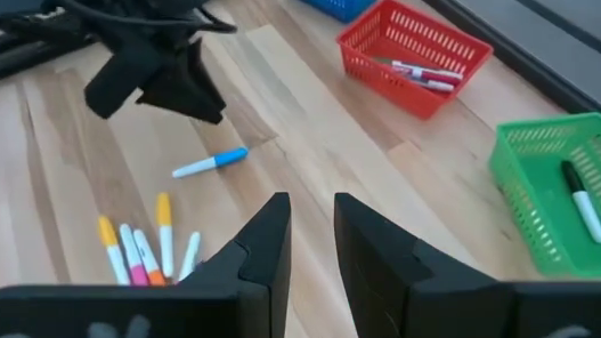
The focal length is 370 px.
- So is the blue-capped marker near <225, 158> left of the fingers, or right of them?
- Left.
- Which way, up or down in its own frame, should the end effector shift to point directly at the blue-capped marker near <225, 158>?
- Down.
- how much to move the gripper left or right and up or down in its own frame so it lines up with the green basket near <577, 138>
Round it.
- Right 31 centimetres; down 8 centimetres.
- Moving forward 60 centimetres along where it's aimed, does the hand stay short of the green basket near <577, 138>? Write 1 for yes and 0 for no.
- 0
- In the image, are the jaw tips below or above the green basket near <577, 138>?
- Below.
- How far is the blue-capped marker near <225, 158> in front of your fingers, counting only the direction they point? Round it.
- Around 29 centimetres.
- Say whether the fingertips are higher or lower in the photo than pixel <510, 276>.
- Higher.
